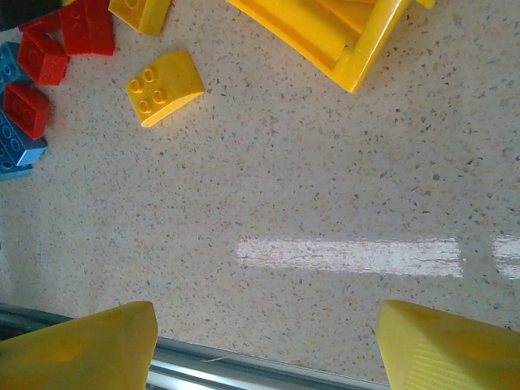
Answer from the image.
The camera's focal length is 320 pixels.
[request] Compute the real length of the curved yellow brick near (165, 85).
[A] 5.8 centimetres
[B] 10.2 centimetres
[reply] [A] 5.8 centimetres
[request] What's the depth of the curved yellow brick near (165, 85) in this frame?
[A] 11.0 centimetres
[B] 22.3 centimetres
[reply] [B] 22.3 centimetres
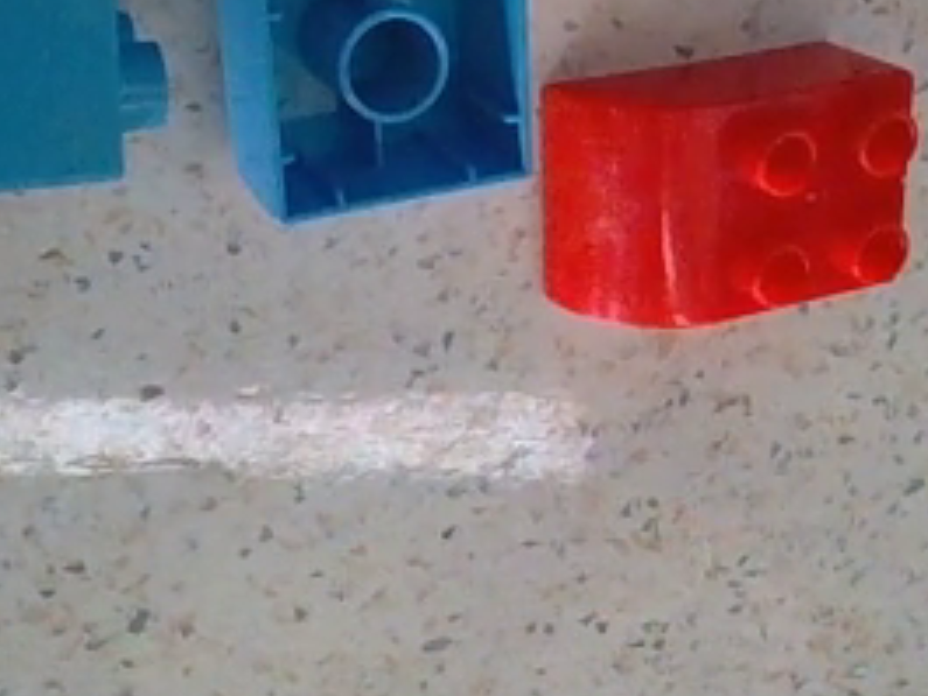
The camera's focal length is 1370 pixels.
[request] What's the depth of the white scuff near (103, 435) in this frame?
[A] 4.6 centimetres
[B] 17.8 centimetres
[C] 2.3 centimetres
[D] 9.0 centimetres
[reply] [B] 17.8 centimetres
